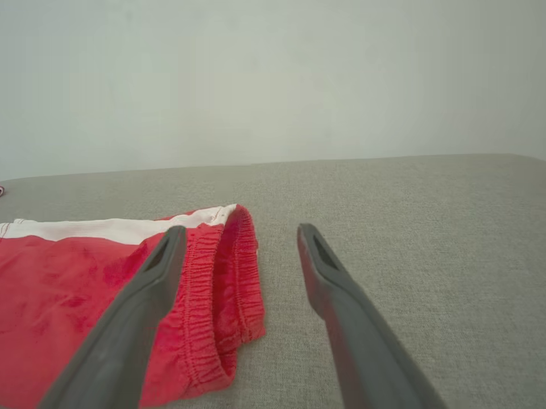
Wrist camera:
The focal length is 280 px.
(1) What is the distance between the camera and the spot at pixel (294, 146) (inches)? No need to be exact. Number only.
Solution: 24
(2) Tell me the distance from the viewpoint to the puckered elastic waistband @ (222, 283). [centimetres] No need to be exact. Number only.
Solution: 18
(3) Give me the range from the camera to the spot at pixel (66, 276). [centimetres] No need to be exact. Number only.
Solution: 22
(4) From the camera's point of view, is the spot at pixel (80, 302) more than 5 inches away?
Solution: Yes
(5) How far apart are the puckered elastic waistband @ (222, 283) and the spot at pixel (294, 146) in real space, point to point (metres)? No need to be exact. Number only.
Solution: 0.47
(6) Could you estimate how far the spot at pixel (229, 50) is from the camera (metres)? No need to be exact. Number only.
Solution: 0.53
